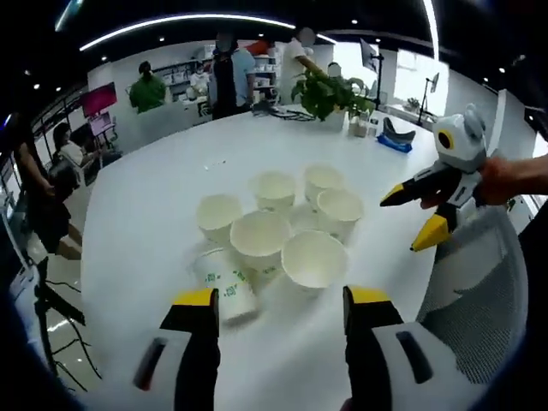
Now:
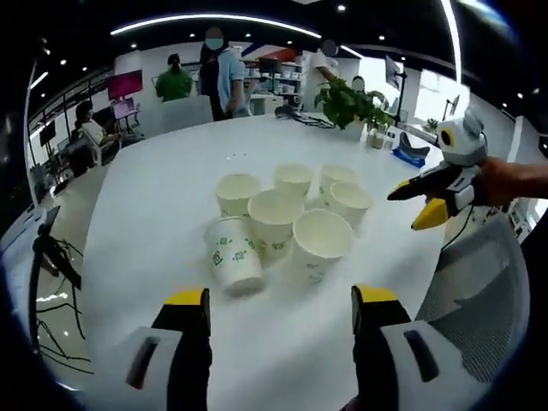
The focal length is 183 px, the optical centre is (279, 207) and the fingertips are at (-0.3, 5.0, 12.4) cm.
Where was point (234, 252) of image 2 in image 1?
[224, 288]
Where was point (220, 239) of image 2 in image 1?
[208, 275]
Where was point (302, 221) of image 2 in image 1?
[290, 245]
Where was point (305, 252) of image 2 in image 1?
[296, 283]
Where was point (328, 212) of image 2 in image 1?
[316, 232]
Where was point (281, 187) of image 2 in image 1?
[264, 206]
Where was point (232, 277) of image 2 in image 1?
[227, 314]
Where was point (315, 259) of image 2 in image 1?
[308, 288]
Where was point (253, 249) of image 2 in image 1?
[243, 281]
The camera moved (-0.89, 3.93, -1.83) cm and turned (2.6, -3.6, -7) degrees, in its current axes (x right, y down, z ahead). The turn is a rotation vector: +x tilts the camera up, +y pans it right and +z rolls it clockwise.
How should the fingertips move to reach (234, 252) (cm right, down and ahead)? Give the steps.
In image 1: (224, 288)
Lens distortion: too large to triangulate
Depth by eye ≈ 20.2 cm
Right of the camera ≈ -5.2 cm
Down from the camera ≈ 5.2 cm
Offset = (right, down, depth) − fingertips = (-5.2, 5.2, 20.2) − (-0.3, 5.0, 12.4) = (-4.9, 0.2, 7.8) cm
Between the fingers? no
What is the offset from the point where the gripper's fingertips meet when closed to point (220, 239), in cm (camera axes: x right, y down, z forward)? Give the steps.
In image 1: (208, 275)
Lens distortion: too large to triangulate
Depth by eye ≈ 21.3 cm
Right of the camera ≈ -7.2 cm
Down from the camera ≈ 3.9 cm
Offset = (right, down, depth) − fingertips = (-7.2, 3.9, 21.3) − (-0.3, 5.0, 12.4) = (-6.9, -1.1, 8.9) cm
Between the fingers? no
